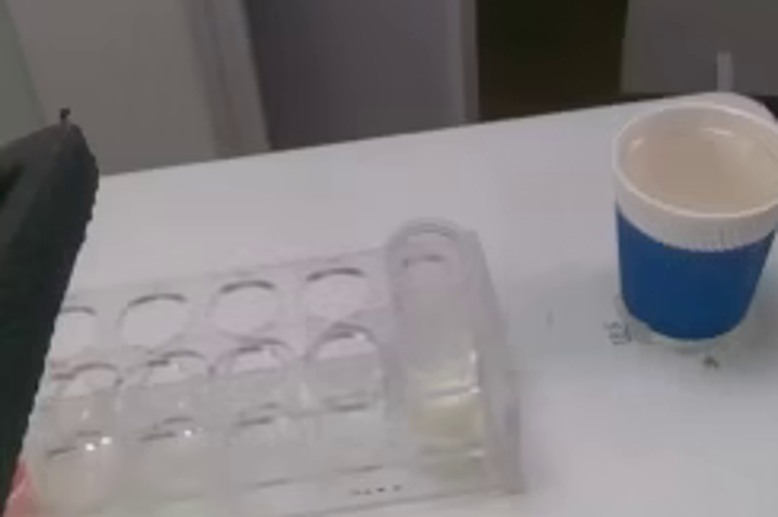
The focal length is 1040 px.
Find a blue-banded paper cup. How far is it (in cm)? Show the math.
Position in the image: (709, 167)
Edges: (709, 100), (709, 339)
Apparent span = 339 - 100 = 239 px
True span: about 10.5 cm
Depth = focal length * true span / apparent span = 1040 * 10.5 / 239 = 45.7 cm
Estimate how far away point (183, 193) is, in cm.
57.3
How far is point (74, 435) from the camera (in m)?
0.38
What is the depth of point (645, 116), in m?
0.45
